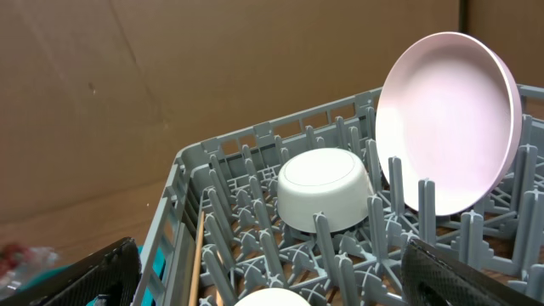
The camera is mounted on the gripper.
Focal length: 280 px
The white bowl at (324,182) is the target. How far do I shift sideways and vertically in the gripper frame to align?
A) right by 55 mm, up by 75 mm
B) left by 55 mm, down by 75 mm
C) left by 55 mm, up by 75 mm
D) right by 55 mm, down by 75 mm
D)

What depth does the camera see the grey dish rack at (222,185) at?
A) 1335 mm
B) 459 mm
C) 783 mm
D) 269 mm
B)

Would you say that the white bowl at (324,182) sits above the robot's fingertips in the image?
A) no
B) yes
B)

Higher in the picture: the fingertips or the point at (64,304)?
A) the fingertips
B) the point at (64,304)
A)

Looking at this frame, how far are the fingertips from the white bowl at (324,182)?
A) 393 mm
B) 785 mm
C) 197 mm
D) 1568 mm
C)

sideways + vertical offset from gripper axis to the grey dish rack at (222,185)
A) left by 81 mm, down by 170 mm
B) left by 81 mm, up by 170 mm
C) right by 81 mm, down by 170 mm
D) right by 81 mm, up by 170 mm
A)

